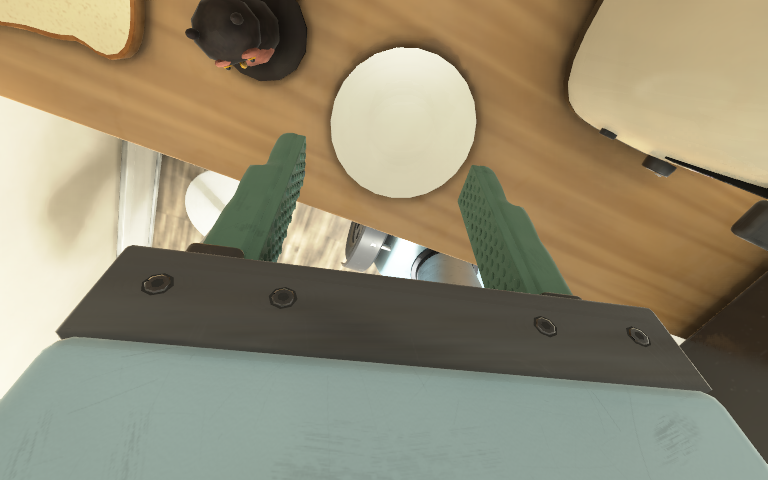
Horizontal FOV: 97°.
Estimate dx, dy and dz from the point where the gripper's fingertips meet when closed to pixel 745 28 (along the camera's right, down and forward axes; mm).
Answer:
(160, -63, 1)

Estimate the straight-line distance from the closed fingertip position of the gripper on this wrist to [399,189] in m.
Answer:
0.169

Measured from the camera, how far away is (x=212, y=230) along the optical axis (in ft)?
0.286

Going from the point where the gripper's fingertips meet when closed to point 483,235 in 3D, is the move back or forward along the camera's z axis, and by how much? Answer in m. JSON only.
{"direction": "back", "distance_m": 0.026}

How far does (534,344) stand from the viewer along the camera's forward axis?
6.3 cm

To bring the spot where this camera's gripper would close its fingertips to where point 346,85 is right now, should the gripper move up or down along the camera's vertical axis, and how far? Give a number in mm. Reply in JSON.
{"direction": "up", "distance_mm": 92}

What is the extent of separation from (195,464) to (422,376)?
3.1 cm

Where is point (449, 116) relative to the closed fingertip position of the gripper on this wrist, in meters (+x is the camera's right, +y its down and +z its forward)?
(0.055, -0.075, 0.140)

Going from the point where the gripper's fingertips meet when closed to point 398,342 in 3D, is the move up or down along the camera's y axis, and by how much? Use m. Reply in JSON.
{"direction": "down", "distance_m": 0.048}

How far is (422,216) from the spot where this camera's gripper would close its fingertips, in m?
0.201

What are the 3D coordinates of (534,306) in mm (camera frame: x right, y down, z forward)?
(31, 14, 70)

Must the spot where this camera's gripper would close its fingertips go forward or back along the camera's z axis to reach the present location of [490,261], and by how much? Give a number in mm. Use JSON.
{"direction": "back", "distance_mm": 34}

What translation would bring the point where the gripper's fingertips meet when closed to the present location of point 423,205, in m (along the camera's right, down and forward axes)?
(0.038, -0.004, 0.191)

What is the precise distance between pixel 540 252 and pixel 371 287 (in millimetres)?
66

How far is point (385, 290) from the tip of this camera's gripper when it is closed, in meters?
0.093

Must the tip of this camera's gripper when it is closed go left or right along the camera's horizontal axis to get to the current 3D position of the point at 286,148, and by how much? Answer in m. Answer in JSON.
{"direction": "left", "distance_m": 0.038}

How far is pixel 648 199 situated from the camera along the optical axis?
0.349 m

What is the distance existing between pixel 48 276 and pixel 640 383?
3.849ft

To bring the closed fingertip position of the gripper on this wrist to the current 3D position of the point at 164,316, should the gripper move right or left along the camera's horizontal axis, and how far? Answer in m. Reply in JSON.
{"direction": "left", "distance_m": 0.036}

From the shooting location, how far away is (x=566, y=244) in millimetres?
372
